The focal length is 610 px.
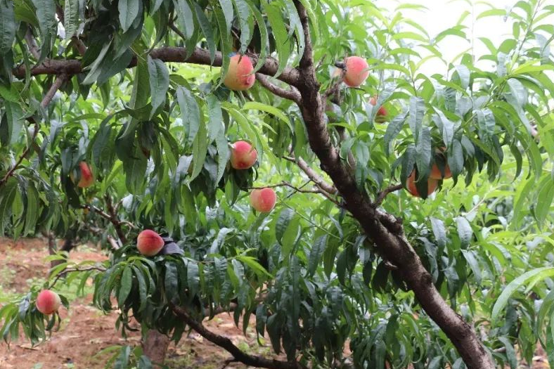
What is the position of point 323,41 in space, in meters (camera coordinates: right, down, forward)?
(0.13, -0.39, 1.66)

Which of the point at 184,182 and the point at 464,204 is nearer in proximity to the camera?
the point at 184,182

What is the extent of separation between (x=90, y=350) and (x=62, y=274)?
1.84 meters

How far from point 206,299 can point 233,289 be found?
21 cm

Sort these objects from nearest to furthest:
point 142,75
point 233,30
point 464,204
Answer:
point 142,75, point 233,30, point 464,204

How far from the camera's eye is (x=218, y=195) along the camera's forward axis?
212cm

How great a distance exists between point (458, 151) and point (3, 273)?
16.0 feet

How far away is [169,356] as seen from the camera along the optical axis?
12.7 feet

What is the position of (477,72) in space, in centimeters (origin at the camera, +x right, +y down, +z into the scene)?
(47, -27, 145)

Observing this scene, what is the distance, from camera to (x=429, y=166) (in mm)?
1366

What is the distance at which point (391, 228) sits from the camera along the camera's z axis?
5.48ft

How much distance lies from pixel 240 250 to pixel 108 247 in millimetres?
1004

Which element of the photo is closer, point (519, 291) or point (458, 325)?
point (458, 325)

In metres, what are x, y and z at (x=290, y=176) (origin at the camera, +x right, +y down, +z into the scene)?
(0.05, -0.03, 2.30)

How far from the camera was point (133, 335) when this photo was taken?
14.2 ft

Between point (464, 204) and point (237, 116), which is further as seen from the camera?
point (464, 204)

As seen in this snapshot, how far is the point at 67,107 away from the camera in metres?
2.52

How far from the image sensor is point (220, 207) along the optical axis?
2.23m

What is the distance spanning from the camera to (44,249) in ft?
21.8

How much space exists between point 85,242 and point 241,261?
12.9 ft

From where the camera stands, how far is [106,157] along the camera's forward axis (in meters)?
1.24

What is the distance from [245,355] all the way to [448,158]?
1270 mm

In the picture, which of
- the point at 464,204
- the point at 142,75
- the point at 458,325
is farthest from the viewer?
the point at 464,204
